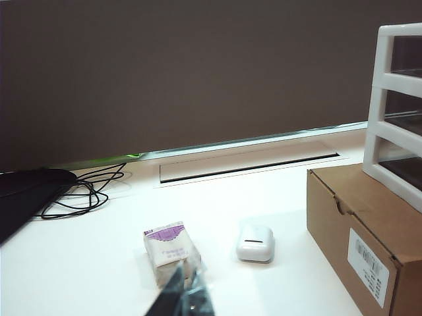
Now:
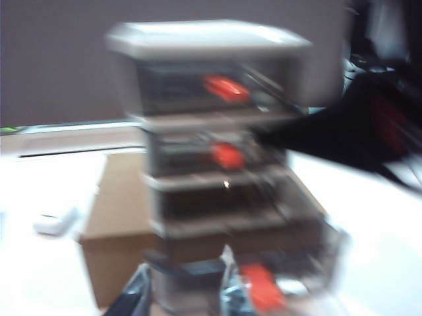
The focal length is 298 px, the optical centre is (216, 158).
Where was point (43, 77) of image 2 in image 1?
[175, 100]
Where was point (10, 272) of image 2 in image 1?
[246, 309]
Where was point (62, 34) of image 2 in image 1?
[197, 55]
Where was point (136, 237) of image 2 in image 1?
out of view
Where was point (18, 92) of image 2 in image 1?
[151, 117]
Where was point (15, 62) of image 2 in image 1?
[150, 87]
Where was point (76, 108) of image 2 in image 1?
[203, 130]
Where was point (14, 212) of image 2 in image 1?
[197, 239]
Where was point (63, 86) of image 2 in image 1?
[193, 108]
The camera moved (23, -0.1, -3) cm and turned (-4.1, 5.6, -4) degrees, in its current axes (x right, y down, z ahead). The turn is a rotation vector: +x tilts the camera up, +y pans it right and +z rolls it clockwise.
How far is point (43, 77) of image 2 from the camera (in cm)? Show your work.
Match in image 1: (175, 100)
Lens distortion: small
With the camera's turn undone = (175, 100) rotated by (4.1, -5.6, 4) degrees = (149, 72)
Parallax in x = 149 − 43 = 106 px
Pixels from centre = 149 − 216 = -67 px
Depth = (focal length × move right − pixels from centre × move ahead) ÷ parallax = (298 × 23 − (-67) × (-3)) ÷ 106 = (6854 − 201) ÷ 106 = 6653 ÷ 106 = 62.8 cm
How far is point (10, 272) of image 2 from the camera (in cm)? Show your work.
Match in image 1: (246, 309)
Lens distortion: small
With the camera's turn undone = (246, 309) rotated by (4.1, -5.6, 4) degrees = (207, 283)
Parallax in x = 207 − 10 = 197 px
Pixels from centre = 207 − 216 = -9 px
Depth = (focal length × move right − pixels from centre × move ahead) ÷ parallax = (298 × 23 − (-9) × (-3)) ÷ 197 = (6854 − 27) ÷ 197 = 6827 ÷ 197 = 34.7 cm
